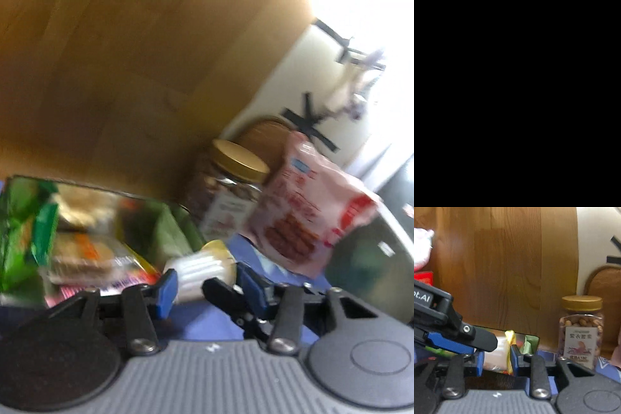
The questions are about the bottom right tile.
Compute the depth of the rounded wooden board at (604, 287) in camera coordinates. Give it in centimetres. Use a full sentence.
From where the picture was taken, the rounded wooden board at (604, 287) is about 31.4 cm away.
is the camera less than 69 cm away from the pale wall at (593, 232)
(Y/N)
Y
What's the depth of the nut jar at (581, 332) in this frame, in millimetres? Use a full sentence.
From the viewpoint of this photo, the nut jar at (581, 332) is 264 mm away.
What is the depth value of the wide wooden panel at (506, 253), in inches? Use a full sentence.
The wide wooden panel at (506, 253) is at a depth of 13.9 in.
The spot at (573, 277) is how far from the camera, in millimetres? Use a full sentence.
The spot at (573, 277) sits 336 mm from the camera.
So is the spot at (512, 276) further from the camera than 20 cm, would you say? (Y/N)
Y
